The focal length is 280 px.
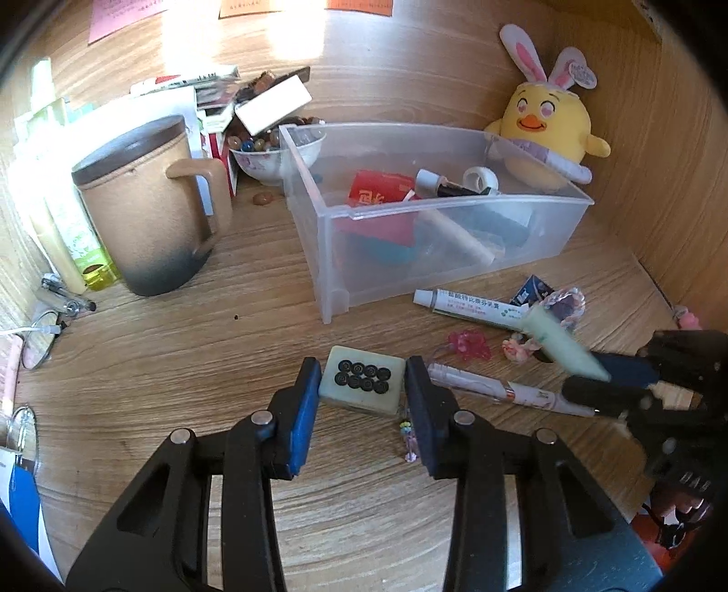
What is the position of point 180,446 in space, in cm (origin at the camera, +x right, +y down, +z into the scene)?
(-5.2, 4.3, 5.8)

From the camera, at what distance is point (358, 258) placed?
14.3cm

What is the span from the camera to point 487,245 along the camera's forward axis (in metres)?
0.179

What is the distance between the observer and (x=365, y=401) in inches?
4.23

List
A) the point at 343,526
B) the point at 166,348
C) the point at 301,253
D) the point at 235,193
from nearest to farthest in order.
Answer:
the point at 343,526 → the point at 166,348 → the point at 301,253 → the point at 235,193

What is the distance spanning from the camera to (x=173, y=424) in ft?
0.377

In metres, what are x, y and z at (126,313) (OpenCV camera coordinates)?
(-0.182, 0.015, 0.157)

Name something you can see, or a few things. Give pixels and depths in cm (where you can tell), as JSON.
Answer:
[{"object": "pale green tube", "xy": [564, 346], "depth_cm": 11.4}, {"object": "white ointment tube", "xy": [469, 308], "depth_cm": 17.0}, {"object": "yellow chick plush", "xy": [546, 137], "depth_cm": 27.4}, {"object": "small bead charm", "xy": [408, 437]}, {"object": "pink trinket", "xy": [469, 345], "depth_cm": 15.8}, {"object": "clear plastic bin", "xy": [328, 255]}]

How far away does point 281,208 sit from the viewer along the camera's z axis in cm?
25.3

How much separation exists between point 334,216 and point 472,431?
0.096m

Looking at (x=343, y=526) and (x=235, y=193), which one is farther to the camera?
(x=235, y=193)

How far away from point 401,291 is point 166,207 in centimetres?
16.2

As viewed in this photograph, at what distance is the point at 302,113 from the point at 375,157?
0.130 meters

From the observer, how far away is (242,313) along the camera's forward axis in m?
0.169

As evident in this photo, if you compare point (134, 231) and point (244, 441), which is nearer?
point (244, 441)

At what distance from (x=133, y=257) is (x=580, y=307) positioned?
0.293 m

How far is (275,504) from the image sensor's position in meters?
0.098

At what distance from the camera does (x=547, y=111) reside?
0.260m
